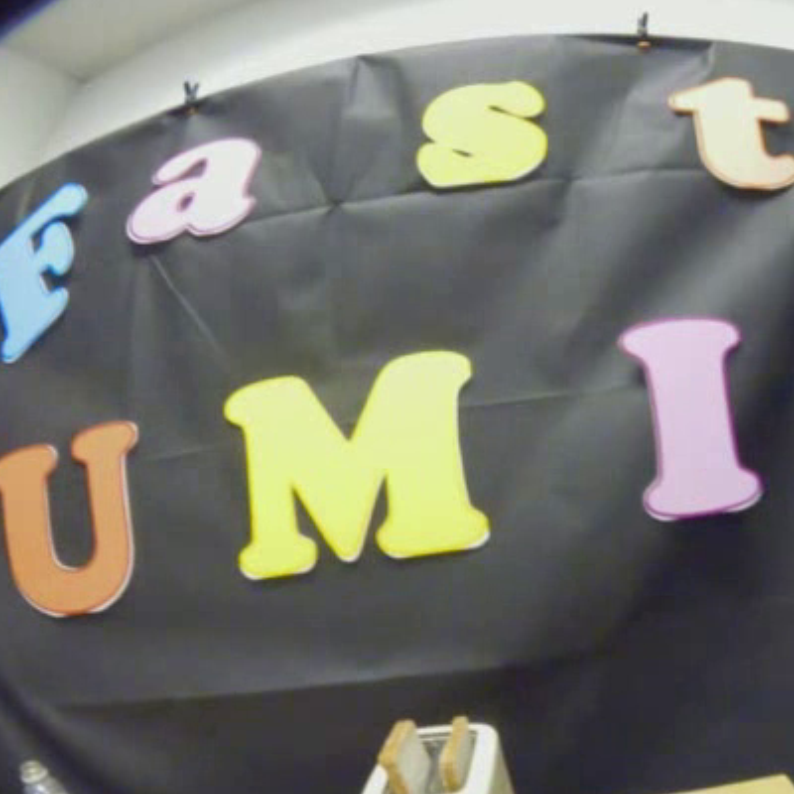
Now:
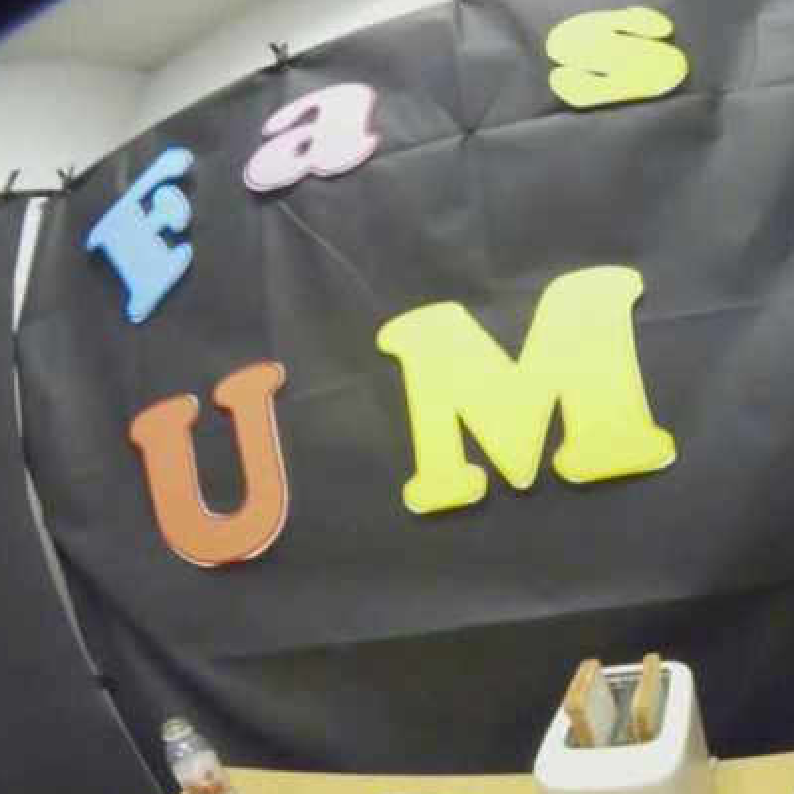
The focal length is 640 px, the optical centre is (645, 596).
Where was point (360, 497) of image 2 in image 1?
[200, 559]
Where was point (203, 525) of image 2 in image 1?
[54, 575]
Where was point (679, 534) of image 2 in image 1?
[489, 608]
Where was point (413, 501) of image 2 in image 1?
[249, 567]
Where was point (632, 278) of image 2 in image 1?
[461, 364]
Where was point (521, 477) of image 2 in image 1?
[347, 550]
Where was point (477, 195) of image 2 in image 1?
[333, 269]
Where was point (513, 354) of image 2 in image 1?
[346, 432]
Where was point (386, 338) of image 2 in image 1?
[232, 408]
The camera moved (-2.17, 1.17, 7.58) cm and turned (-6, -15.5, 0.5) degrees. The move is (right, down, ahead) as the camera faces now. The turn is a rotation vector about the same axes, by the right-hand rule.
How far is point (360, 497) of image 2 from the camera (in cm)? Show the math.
In image 1: (200, 559)
Lens distortion: too large to triangulate
Estimated depth: about 79.7 cm
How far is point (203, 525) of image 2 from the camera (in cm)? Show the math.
In image 1: (54, 575)
Lens distortion: too large to triangulate
Estimated depth: about 80.5 cm
